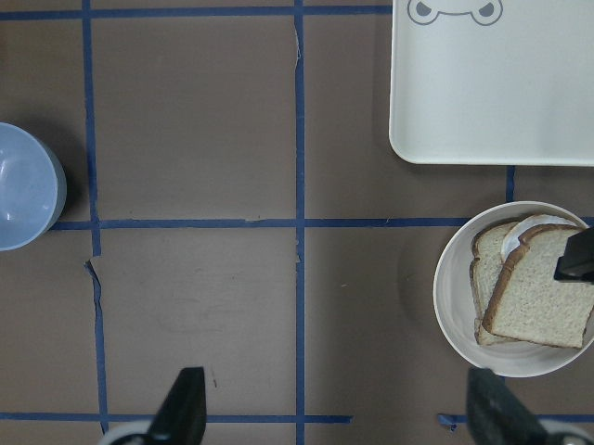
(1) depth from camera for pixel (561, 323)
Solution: 47 cm.
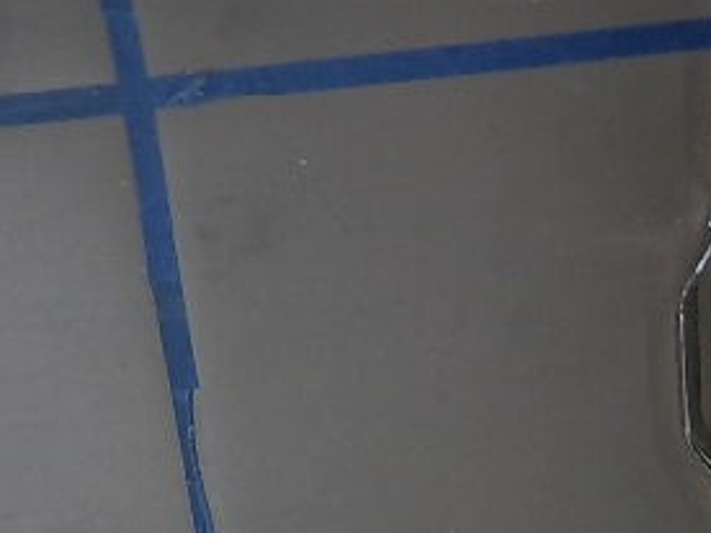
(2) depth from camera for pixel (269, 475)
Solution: 43 cm.
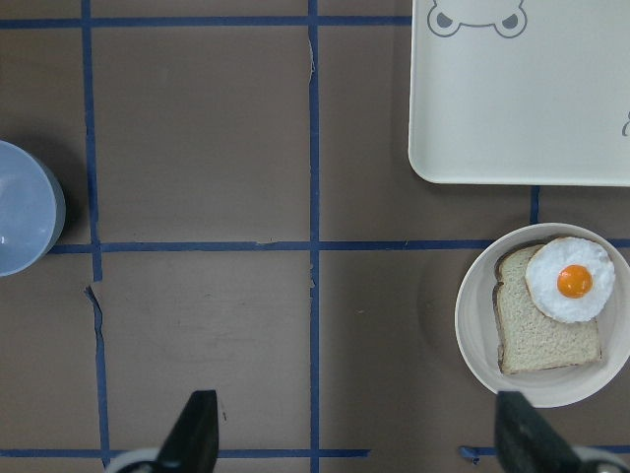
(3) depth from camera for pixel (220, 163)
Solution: 49 cm.
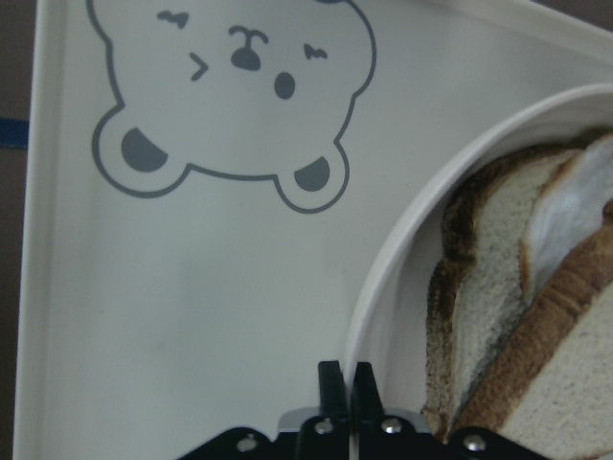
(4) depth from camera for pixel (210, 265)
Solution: 19 cm.
